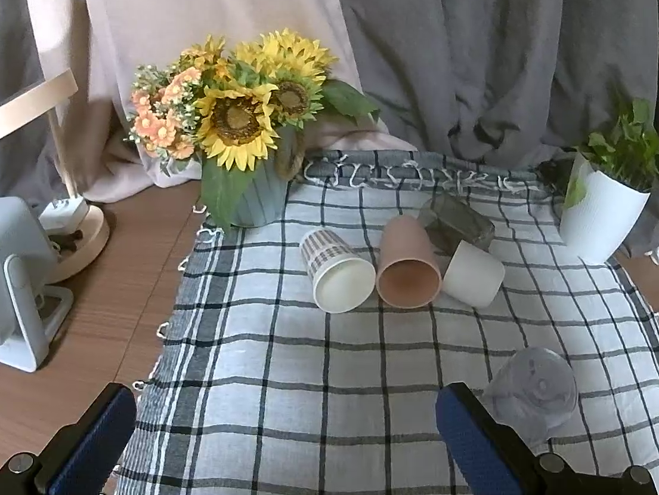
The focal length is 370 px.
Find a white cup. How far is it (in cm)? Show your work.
Pixel: (344, 279)
Opposite edges: (329, 230), (351, 309)
Span in the image = sqrt((351 - 329)^2 + (309 - 230)^2) = 82 px
True span ≈ 9.6 cm
Depth = focal length * true span / span in the image = 370 * 9.6 / 82 = 43.3 cm
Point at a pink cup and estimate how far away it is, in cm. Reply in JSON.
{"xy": [410, 279], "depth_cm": 42.1}
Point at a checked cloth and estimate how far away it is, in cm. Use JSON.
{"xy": [288, 470], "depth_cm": 29.8}
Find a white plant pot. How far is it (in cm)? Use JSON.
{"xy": [593, 228], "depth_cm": 40.5}
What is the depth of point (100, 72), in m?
0.53
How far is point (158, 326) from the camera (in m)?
0.43
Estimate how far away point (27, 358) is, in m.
0.37
